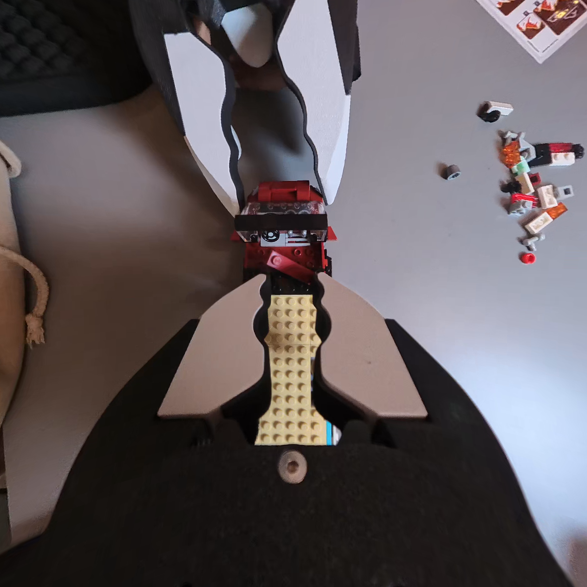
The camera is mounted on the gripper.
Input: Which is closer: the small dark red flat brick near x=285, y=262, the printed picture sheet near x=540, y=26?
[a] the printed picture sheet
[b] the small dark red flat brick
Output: b
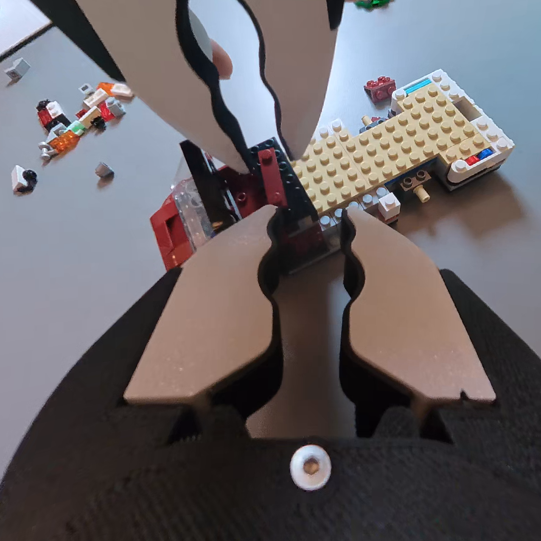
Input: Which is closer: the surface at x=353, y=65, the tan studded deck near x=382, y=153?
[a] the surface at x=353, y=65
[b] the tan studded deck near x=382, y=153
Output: b
